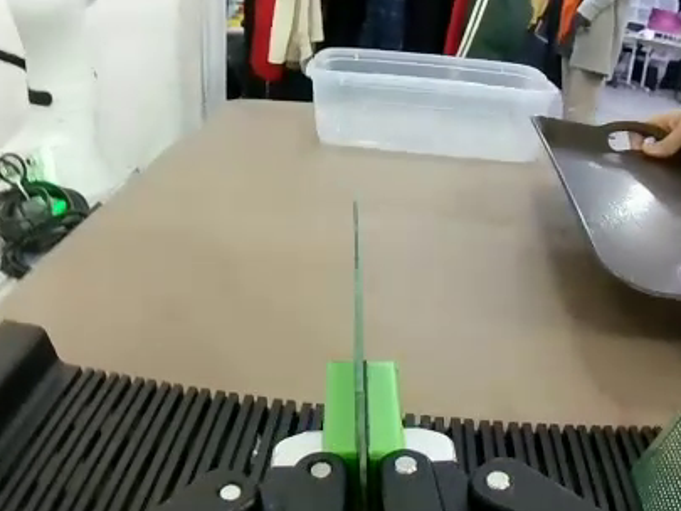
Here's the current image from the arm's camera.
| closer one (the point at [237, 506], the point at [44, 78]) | the point at [237, 506] |
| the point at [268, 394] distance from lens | 34.8 cm |
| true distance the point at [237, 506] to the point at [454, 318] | 34.7 cm |
